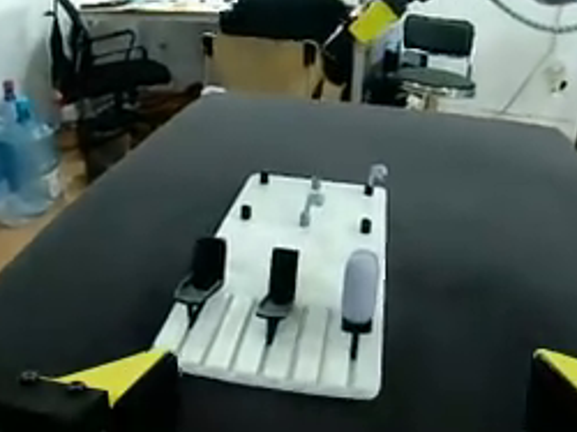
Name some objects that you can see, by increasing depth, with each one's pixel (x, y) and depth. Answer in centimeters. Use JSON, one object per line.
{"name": "white plastic board", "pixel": [310, 352], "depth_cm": 32.0}
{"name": "black office chair", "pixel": [423, 38], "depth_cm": 210.4}

